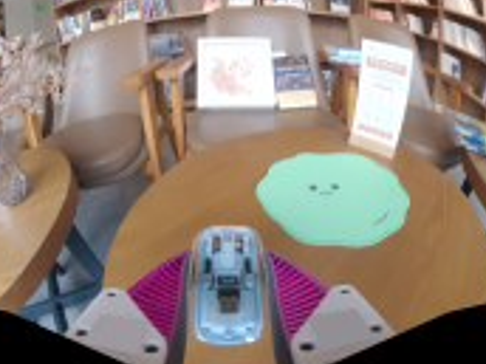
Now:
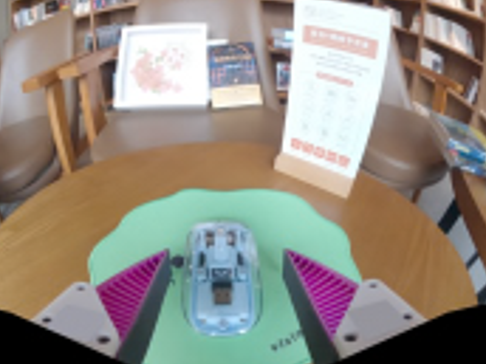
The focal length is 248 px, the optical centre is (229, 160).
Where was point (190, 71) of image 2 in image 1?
[259, 79]
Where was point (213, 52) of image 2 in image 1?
[276, 63]
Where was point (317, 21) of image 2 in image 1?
[374, 54]
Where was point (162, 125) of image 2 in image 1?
[244, 121]
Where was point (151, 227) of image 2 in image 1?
[288, 172]
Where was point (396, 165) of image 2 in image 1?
[422, 150]
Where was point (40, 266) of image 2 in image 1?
[214, 201]
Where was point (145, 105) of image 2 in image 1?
[223, 105]
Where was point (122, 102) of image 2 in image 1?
[203, 103]
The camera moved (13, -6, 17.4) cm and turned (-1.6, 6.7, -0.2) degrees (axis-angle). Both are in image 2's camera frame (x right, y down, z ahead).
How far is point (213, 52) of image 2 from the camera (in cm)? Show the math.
Match in image 1: (276, 63)
Lens distortion: too large to triangulate
Depth by eye: about 73.8 cm
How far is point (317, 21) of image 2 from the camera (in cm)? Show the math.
Match in image 1: (374, 54)
Lens distortion: too large to triangulate
Depth by eye: about 21.4 cm
